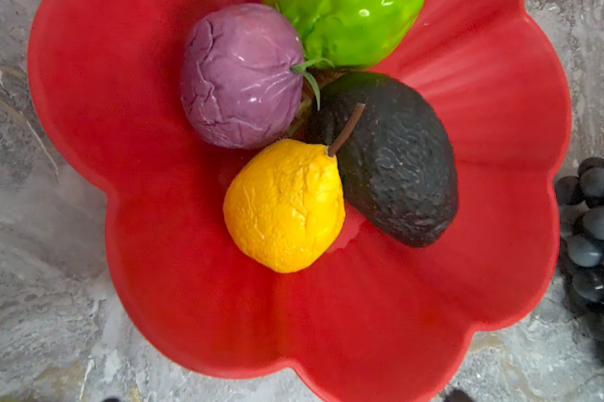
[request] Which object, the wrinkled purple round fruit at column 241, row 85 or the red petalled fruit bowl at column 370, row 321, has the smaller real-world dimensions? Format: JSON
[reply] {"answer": "wrinkled purple round fruit"}
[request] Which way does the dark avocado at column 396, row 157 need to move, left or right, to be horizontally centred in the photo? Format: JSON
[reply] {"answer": "left"}
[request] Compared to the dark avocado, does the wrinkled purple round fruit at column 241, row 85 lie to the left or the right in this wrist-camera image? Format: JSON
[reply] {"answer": "left"}
